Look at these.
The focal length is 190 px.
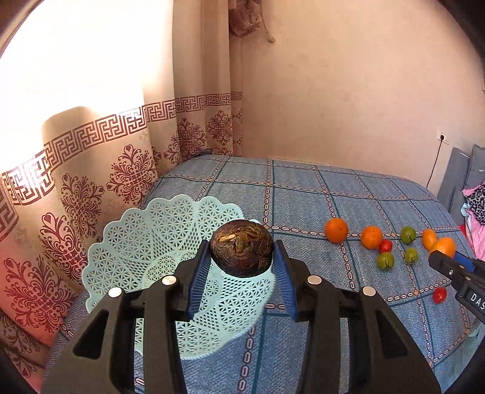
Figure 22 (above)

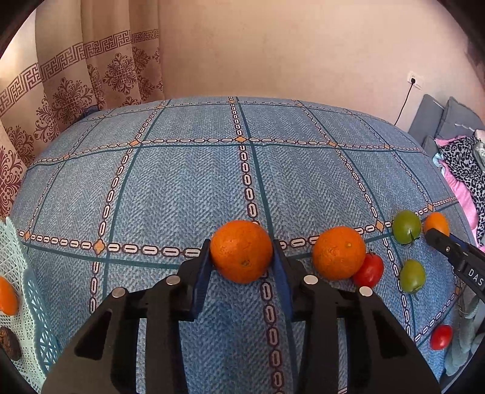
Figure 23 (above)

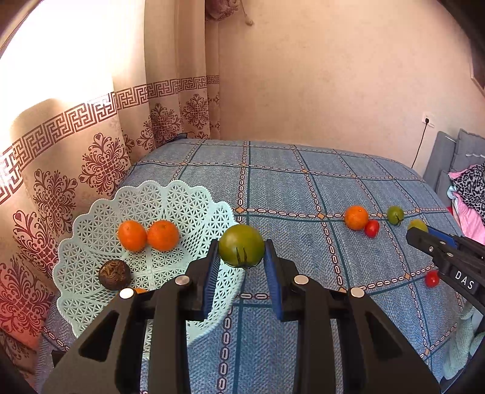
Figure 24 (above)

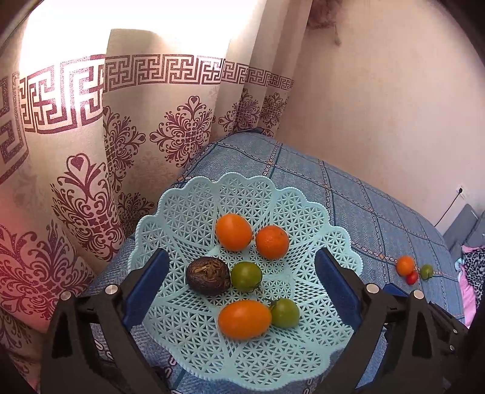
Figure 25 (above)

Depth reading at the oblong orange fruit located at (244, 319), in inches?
4.7

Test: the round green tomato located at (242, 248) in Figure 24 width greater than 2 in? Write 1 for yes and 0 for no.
0

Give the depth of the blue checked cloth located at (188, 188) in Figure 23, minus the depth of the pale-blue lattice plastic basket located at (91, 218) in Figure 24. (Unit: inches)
-1.1

